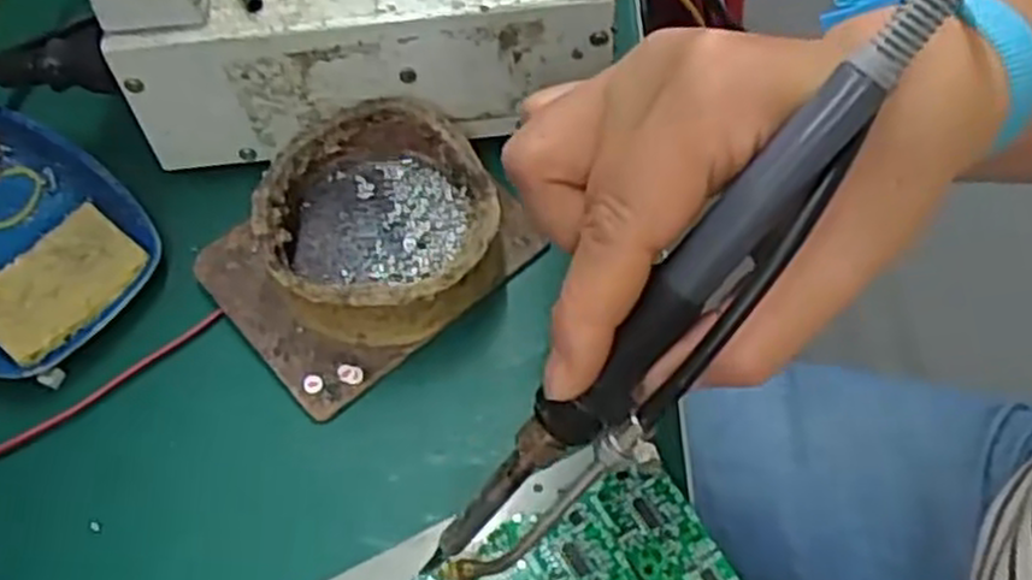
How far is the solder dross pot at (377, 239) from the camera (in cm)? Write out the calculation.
Endpoints: (252, 220), (502, 220)
Physical span ≈ 9.0 cm
Apparent span = 502 − 252 = 250 px
Focal length ≈ 920 px
Distance from the camera = focal length × physical span ÷ apparent span = 920 × 9.0 ÷ 250 = 33.1 cm
